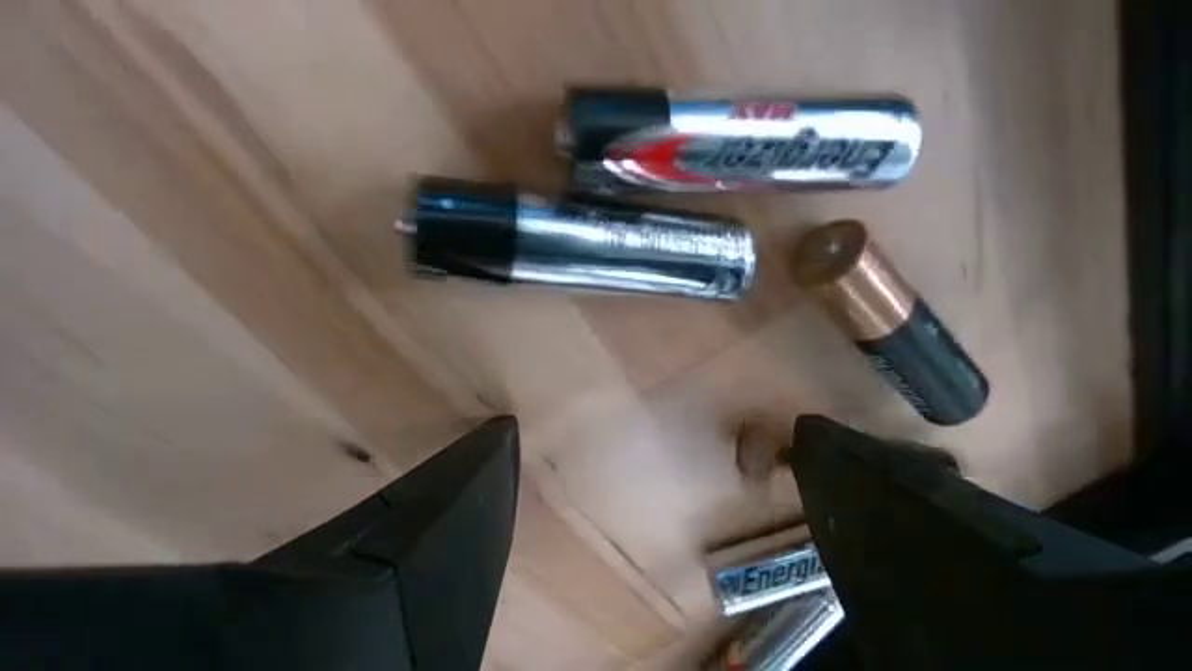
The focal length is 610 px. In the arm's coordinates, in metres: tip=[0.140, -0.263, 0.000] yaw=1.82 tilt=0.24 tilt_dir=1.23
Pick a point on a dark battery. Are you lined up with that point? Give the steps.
Dark battery: at (846, 273)
Spot straight below the gripper: (656, 418)
Error right in the image: about 0.026 m
Error up in the image: about 0.033 m
Image right, in the arm's axes = (cos(yaw), sin(yaw)) = (cos(1.82), sin(1.82)) = (-0.247, 0.969)
Image up, in the arm's axes = (-sin(yaw), cos(yaw)) = (-0.969, -0.247)
Move = error right * image right + error up * image up = 0.026 * (-0.247, 0.969) + 0.033 * (-0.969, -0.247) = (-0.038, 0.017) m
New position = tip + move = (0.140, -0.263) + (-0.038, 0.017) = (0.102, -0.246) m
Length of the move = sqrt((-0.038)^2 + 0.017^2) = 0.042 m
Lined up (within 0.02 m)? 0.042 >= 0.02, so no
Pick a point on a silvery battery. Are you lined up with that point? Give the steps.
Silvery battery: at (755, 584)
Spot straight below the gripper: (656, 418)
Error right in the image: about 0.022 m
Error up in the image: about -0.043 m
Image right, in the arm's axes = (cos(yaw), sin(yaw)) = (cos(1.82), sin(1.82)) = (-0.247, 0.969)
Image up, in the arm's axes = (-sin(yaw), cos(yaw)) = (-0.969, -0.247)
Move = error right * image right + error up * image up = 0.022 * (-0.247, 0.969) + (-0.043) * (-0.969, -0.247) = (0.036, 0.032) m
New position = tip + move = (0.140, -0.263) + (0.036, 0.032) = (0.176, -0.231) m
Length of the move = sqrt(0.036^2 + 0.032^2) = 0.048 m
Lined up (within 0.02 m)? 0.048 >= 0.02, so no
